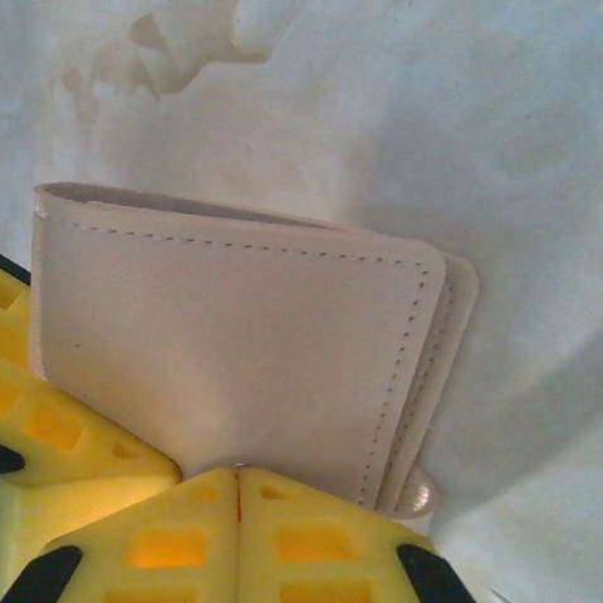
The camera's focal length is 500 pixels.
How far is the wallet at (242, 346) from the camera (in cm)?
9.2
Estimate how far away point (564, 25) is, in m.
0.07
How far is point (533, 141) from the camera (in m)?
0.07
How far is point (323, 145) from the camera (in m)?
0.10
